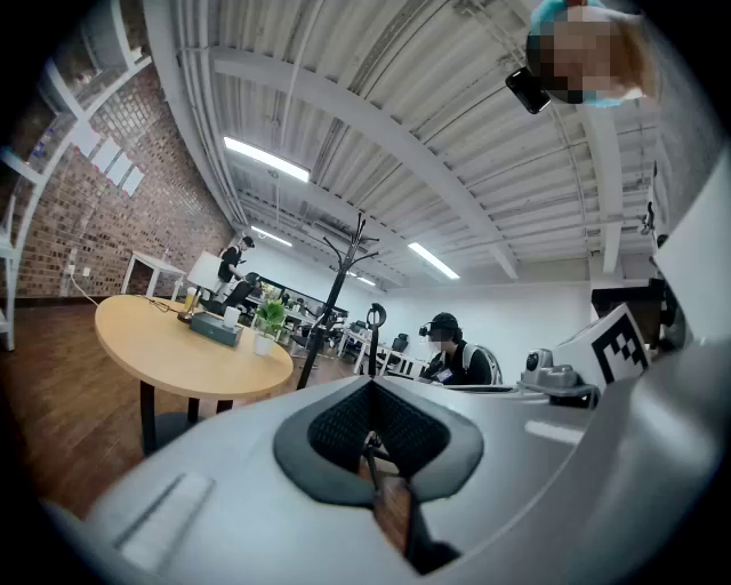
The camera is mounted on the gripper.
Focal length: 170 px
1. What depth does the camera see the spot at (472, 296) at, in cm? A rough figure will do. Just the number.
367
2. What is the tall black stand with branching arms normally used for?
It is normally used for hanging coats and hats.
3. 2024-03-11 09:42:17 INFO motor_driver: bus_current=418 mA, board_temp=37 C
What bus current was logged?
The logged bus current was 418 mA.
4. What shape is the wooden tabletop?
The wooden tabletop is round.
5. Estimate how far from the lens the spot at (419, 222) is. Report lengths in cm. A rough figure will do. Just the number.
292
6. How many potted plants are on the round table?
One
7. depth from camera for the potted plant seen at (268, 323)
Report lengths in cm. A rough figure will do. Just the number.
80
